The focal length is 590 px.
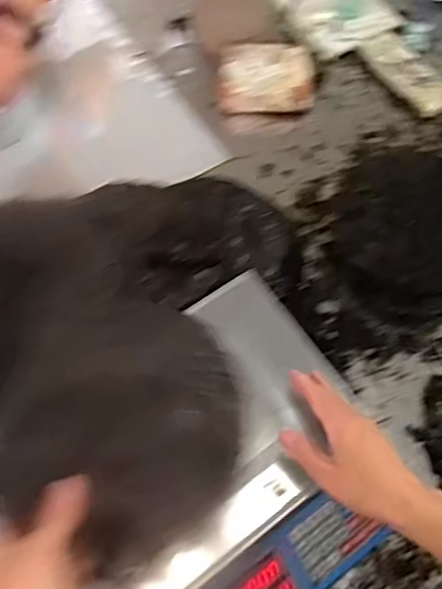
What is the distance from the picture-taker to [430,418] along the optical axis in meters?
0.77

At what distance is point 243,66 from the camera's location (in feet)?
3.22

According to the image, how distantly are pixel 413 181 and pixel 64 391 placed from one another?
54.9 centimetres

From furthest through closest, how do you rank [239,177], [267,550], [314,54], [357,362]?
[314,54] → [239,177] → [357,362] → [267,550]

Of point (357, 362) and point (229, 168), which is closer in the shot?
point (357, 362)

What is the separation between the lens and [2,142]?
100.7cm

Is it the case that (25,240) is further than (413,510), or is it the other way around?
(25,240)

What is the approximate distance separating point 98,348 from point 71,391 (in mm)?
41

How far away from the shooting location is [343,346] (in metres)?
0.82

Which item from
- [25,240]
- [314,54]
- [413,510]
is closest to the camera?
[413,510]

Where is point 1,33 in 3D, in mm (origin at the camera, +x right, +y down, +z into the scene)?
(-350, -426, 993)

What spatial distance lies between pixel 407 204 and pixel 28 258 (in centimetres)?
49.2

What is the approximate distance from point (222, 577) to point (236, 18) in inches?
36.48

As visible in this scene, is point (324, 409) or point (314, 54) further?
point (314, 54)

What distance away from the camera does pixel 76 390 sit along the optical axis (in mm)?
506

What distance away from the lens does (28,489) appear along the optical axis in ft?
1.55

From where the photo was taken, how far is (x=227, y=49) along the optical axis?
41.04 inches

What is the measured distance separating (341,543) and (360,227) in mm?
419

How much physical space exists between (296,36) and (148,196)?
1.870ft

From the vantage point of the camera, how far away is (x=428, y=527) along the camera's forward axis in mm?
441

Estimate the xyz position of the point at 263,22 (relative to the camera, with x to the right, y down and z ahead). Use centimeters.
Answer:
(8.2, -51.6, 108.7)

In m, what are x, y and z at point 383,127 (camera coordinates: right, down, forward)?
(0.284, -0.291, 0.978)

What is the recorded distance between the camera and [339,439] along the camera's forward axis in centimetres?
48.8
